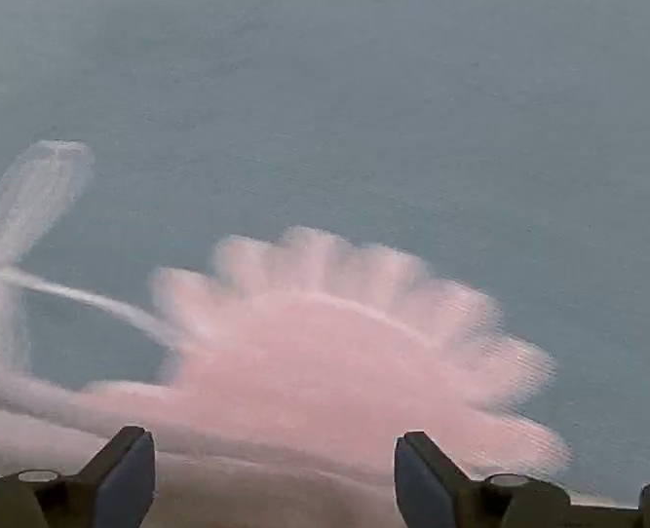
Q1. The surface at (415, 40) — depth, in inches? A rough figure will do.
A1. 11 inches

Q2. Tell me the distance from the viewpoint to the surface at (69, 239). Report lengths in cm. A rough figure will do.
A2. 27 centimeters

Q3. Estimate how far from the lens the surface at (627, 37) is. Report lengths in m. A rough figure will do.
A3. 0.27 meters

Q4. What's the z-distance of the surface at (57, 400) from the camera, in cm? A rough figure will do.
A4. 24 centimeters

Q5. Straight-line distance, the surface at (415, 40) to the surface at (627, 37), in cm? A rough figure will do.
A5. 9 centimeters

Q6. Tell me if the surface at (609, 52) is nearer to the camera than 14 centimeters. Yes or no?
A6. No

